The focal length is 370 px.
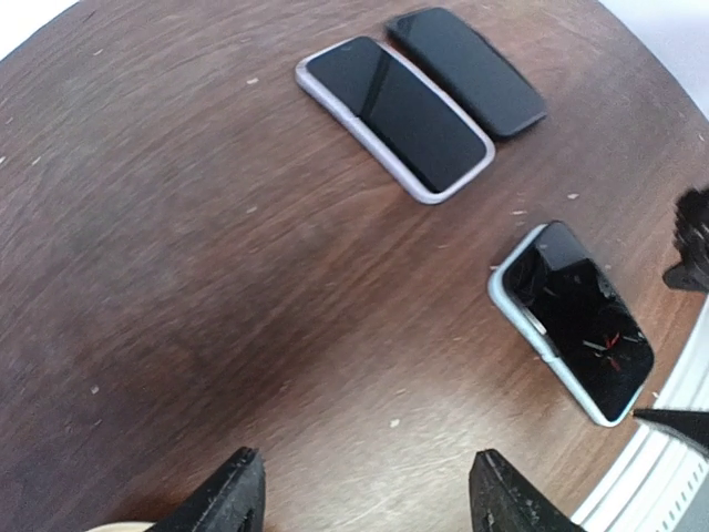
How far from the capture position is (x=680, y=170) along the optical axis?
0.999ft

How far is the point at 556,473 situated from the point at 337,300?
197mm

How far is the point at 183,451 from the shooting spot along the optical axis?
0.193 metres

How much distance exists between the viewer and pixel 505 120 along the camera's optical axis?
0.264m

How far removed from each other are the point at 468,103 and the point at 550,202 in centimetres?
10.0

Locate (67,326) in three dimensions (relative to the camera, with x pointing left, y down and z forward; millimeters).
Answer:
(203, 34, 199)

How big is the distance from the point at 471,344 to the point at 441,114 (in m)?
0.165

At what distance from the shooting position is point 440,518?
201 mm

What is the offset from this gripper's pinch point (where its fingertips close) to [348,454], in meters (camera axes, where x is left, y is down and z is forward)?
(0.010, 0.053, 0.112)

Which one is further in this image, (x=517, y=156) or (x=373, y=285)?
(x=517, y=156)

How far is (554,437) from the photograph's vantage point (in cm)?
22.2

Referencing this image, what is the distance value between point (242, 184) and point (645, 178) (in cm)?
36.6

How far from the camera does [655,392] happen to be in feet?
0.783

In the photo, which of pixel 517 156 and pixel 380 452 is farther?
pixel 517 156

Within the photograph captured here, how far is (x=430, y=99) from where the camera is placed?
0.257 meters

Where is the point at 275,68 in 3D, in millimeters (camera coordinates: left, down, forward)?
(71, -168, 263)

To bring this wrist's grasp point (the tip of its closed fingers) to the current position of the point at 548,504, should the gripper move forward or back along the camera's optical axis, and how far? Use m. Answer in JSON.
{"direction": "back", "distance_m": 0.032}

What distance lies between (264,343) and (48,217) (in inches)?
7.91

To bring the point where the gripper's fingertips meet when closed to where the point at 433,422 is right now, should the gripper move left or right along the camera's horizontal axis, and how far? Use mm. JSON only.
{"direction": "right", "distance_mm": 42}

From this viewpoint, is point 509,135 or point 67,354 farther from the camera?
point 509,135

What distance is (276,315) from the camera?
0.220 m

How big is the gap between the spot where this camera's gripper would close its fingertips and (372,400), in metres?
0.124

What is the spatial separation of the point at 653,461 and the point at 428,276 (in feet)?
0.843

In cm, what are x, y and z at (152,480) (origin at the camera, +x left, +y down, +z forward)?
(13.3, 12.8, 18.5)

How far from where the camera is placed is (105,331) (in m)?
0.203
